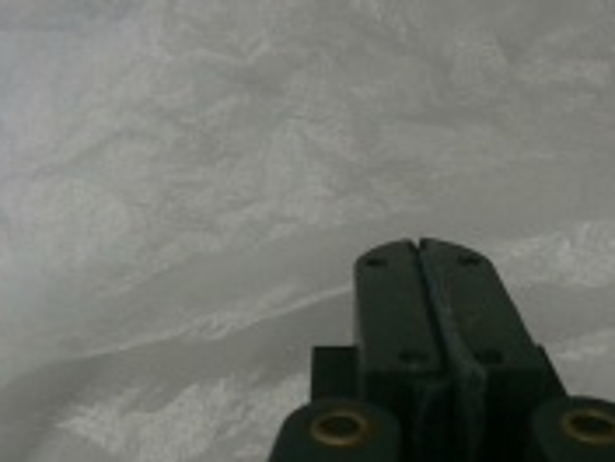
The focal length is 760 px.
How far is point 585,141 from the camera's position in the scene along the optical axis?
12.5cm

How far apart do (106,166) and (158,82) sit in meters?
0.020

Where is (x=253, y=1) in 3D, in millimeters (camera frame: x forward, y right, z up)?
(153, -10, 45)

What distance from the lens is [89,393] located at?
12.0 cm

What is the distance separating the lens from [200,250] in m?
0.129

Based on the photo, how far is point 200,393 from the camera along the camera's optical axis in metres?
0.117

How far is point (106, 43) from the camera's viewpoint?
15.4cm

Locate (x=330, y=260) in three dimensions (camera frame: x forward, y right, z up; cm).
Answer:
(12.3, 0.4, -0.5)

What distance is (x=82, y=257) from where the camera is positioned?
13.2 centimetres

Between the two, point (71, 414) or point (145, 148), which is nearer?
point (71, 414)

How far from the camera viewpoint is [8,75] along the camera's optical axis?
15.5cm

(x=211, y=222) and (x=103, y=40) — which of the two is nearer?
(x=211, y=222)

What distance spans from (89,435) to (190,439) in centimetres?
1.6

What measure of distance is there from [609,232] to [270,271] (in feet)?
0.178

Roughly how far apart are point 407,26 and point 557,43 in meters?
0.028

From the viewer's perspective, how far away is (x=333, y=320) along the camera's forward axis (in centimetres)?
11.6

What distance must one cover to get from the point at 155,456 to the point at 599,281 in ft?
0.236

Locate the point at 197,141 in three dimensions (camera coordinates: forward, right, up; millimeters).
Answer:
(139, -20, 16)

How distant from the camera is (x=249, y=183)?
0.436 ft

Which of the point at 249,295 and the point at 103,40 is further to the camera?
the point at 103,40
